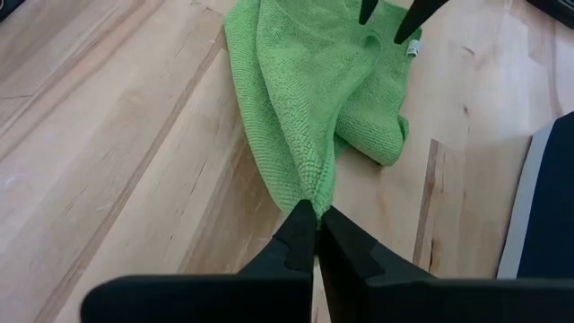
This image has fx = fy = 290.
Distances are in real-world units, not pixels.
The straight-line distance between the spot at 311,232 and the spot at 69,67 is 23.1 centimeters.
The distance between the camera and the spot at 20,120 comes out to 19.1 centimeters.
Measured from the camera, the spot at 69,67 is 21.2 centimeters away.
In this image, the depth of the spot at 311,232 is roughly 7.8 centimeters.
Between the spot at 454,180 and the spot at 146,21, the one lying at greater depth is the spot at 454,180.
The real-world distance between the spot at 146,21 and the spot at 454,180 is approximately 31.7 centimeters.
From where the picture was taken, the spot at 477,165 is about 30.1 centimeters away.
